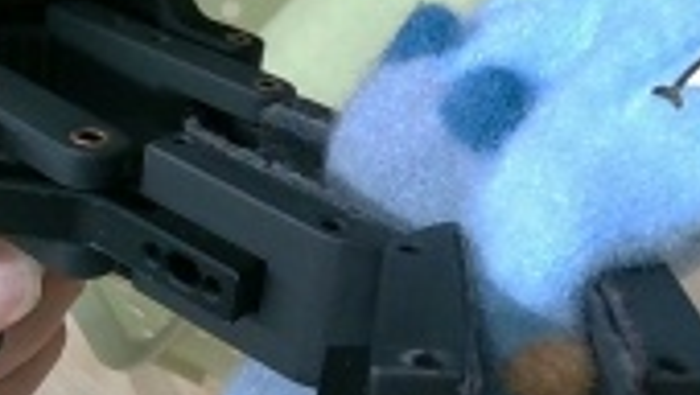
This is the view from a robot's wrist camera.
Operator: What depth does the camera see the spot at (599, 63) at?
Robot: roughly 9.9 cm
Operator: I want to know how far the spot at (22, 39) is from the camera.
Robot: roughly 16.5 cm
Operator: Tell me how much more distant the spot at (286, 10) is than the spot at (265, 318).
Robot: roughly 32.6 cm
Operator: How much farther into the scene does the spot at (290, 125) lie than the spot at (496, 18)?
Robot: roughly 2.3 cm
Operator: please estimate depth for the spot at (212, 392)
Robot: roughly 34.8 cm
